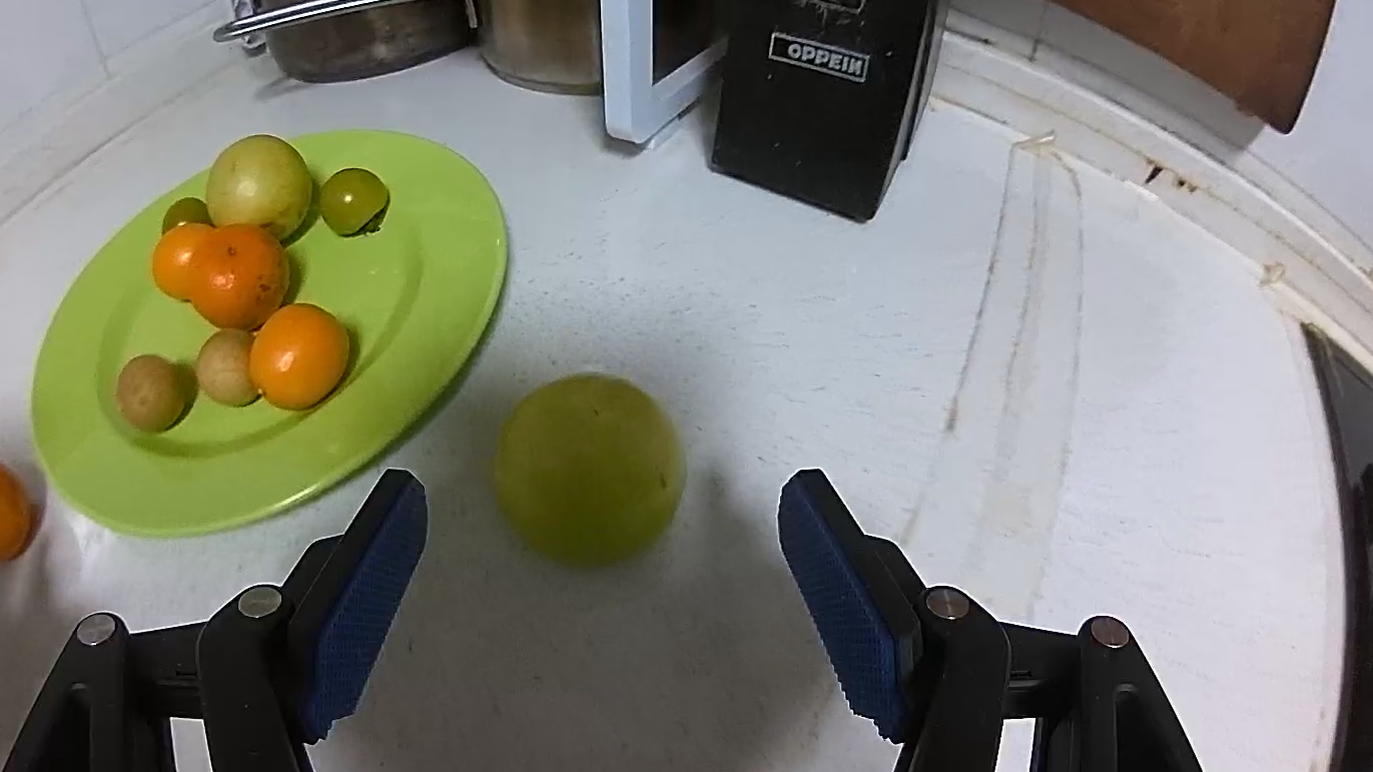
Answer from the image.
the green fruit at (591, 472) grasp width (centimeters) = 4.6
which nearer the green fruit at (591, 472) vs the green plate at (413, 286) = green fruit
